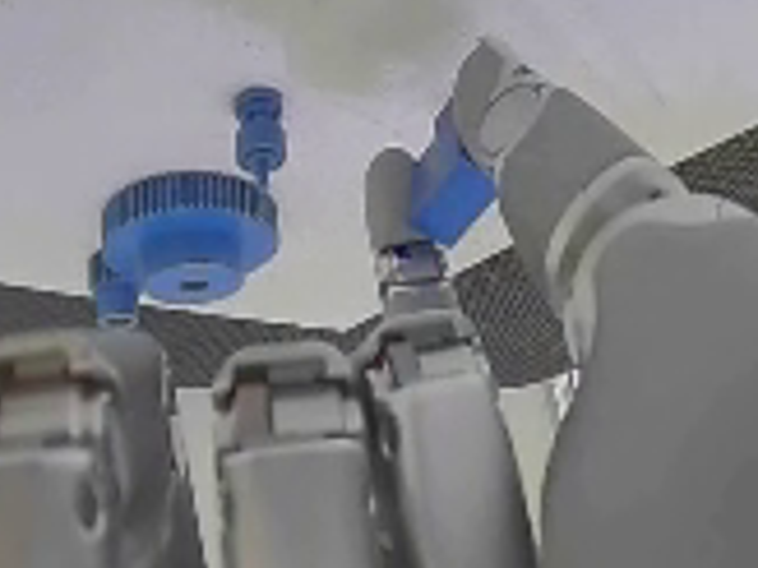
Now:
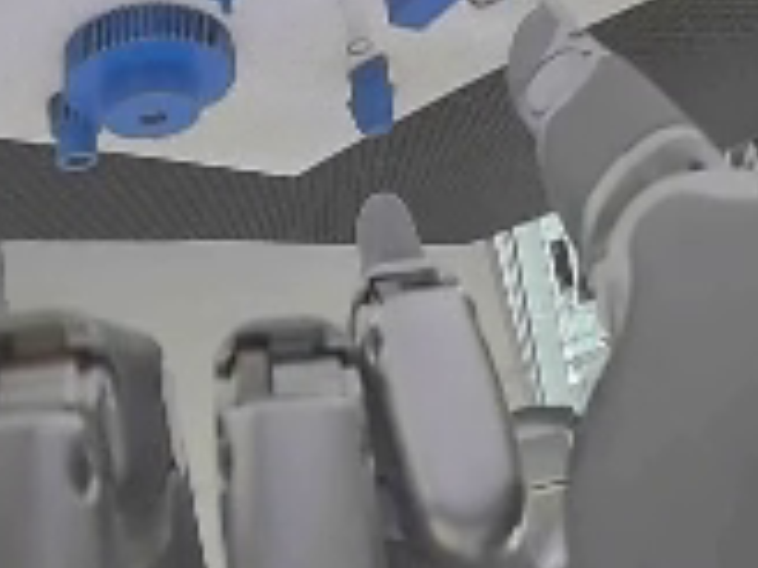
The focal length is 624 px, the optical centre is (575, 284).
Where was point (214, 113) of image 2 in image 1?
[260, 276]
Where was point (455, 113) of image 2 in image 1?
[509, 269]
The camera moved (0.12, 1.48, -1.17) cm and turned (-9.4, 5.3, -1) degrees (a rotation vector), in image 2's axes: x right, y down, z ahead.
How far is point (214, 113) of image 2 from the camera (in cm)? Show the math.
In image 1: (260, 276)
Lens distortion: too large to triangulate
Estimated depth ≈ 25.5 cm
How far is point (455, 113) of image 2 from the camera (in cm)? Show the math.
In image 1: (509, 269)
Lens distortion: too large to triangulate
Estimated depth ≈ 34.7 cm
